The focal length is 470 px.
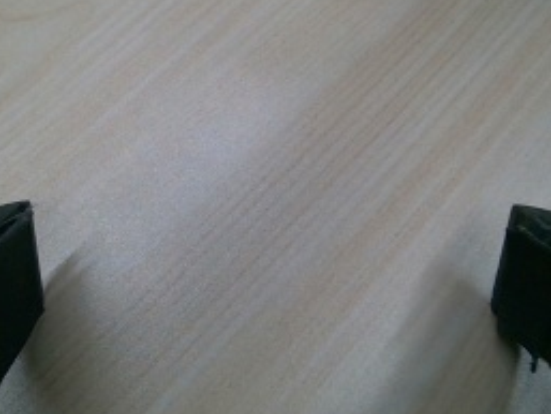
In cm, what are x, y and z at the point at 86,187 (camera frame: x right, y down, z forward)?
(-4.6, -0.5, 10.8)

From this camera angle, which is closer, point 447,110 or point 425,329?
point 425,329

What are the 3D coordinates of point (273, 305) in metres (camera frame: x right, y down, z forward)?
(-0.001, 0.021, 0.101)

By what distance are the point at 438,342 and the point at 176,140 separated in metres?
0.076

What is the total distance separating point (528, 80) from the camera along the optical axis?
13.4 cm

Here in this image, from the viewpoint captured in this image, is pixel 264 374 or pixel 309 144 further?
pixel 309 144

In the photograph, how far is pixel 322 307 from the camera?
0.102 meters

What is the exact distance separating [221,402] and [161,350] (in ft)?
0.052

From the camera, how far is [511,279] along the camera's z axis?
0.088m

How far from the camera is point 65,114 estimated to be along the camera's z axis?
116 mm

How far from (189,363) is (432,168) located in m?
0.074

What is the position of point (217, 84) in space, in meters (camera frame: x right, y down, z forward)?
(-0.016, -0.033, 0.124)

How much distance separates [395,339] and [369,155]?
0.146 feet

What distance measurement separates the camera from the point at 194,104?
12.1 centimetres

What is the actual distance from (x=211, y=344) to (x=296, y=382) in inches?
0.75

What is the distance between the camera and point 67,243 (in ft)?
0.335

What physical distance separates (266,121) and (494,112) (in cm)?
6.0

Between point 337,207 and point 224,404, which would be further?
point 337,207

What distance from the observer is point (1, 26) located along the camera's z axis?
0.126 metres

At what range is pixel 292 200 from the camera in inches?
4.42

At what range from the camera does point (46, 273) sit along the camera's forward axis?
99 mm
